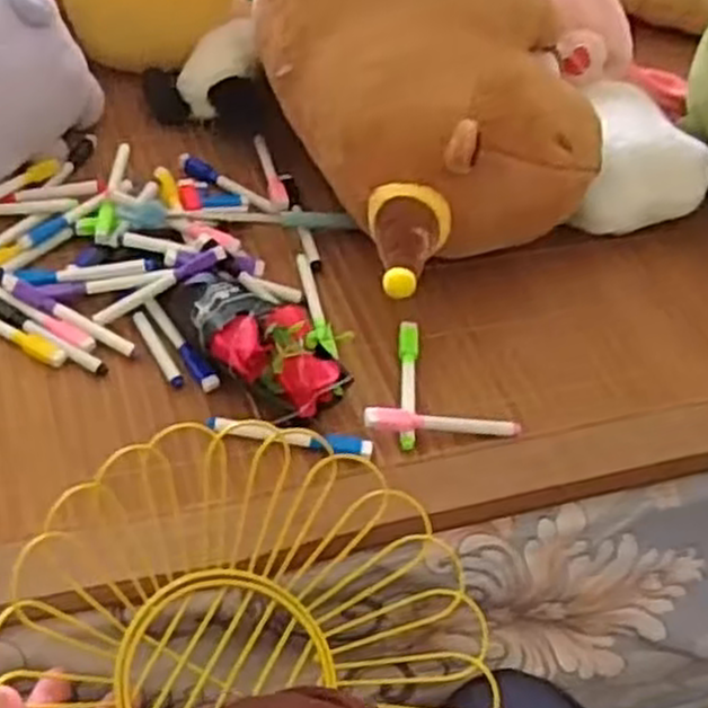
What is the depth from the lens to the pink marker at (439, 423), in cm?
62.0
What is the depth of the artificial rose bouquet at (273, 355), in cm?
63.8
